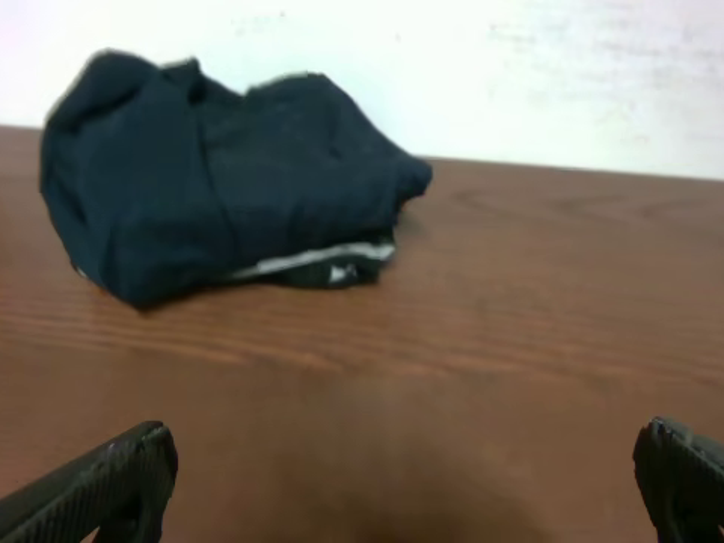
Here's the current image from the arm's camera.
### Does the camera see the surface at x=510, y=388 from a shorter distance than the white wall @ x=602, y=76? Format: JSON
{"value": true}

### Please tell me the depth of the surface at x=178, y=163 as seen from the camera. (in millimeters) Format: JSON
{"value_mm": 328}

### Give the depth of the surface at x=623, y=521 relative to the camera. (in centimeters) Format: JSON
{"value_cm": 23.5}

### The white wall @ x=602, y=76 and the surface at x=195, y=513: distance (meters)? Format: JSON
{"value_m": 0.553}

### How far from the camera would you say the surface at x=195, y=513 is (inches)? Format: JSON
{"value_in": 9.5}

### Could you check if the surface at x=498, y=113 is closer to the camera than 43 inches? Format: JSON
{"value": true}

